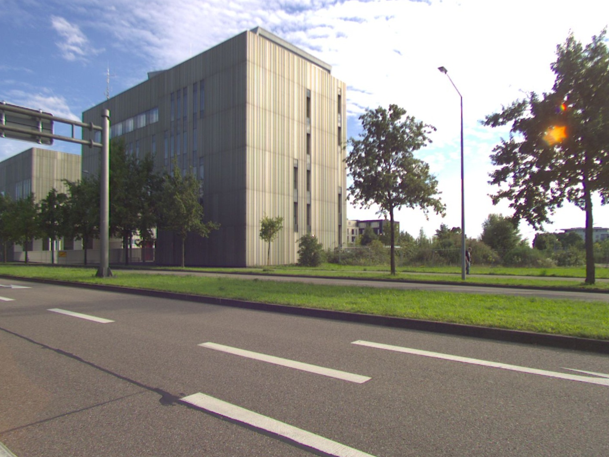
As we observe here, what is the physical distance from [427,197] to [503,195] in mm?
3727

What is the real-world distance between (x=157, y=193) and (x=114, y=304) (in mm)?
37109

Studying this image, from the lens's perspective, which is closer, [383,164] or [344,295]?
[344,295]

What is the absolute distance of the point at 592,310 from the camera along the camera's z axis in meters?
8.10

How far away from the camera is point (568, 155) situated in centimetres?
1944

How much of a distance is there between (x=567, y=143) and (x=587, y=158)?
2434 millimetres

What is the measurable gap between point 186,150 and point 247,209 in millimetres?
12502

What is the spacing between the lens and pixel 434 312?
26.6 feet

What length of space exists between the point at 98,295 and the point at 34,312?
3790 mm

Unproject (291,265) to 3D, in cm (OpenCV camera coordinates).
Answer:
(-131, 362, 4352)

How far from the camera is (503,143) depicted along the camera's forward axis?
72.9ft

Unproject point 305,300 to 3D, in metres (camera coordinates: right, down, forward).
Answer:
(0.02, 1.63, 9.99)

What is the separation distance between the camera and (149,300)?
12216 millimetres

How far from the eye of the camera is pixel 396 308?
8420 millimetres

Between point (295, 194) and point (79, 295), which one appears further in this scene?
point (295, 194)

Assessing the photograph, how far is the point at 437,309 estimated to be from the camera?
8.42 meters

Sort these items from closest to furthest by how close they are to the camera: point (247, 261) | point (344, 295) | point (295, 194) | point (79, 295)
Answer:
point (344, 295) → point (79, 295) → point (247, 261) → point (295, 194)

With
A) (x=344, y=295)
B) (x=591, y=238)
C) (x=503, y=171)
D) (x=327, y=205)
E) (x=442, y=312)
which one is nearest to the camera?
(x=442, y=312)

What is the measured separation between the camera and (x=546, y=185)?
20101 mm

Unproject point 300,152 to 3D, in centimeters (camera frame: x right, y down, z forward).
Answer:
(-49, -856, 5019)

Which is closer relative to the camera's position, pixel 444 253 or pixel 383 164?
pixel 383 164

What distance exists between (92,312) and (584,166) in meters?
20.2

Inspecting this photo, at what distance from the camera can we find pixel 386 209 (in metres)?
25.9
